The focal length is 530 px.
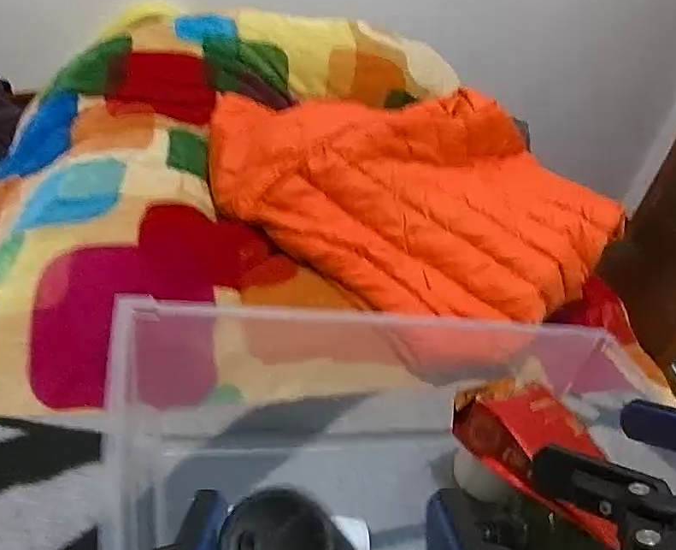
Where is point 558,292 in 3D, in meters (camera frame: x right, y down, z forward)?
(0.234, 0.012, 0.526)

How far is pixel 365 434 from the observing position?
0.260m

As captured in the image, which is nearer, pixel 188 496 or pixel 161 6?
pixel 188 496

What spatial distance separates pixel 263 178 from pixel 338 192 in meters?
0.082

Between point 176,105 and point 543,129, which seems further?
point 543,129

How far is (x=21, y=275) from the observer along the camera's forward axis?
15.70 inches

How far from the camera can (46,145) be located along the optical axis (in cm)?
60.2

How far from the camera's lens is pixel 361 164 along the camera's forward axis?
21.78 inches

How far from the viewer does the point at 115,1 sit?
1.333 metres

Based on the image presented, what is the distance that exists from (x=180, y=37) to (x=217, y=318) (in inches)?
26.76

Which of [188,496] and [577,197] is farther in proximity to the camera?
[577,197]

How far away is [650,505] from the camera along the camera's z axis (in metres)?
0.121

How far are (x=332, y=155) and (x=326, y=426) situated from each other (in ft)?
1.182

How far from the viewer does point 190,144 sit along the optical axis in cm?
63.6

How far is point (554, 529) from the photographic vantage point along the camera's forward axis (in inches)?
8.14

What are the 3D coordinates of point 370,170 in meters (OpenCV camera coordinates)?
(0.034, -0.112, 0.553)

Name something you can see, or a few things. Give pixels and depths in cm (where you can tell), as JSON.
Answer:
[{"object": "clear plastic box", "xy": [332, 325]}, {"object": "orange padded jacket", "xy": [417, 203], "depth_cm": 54.4}, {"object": "purple bottle", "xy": [285, 546]}, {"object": "many-coloured blanket", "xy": [126, 194], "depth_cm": 53.2}]

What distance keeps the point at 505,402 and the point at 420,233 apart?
0.319 metres
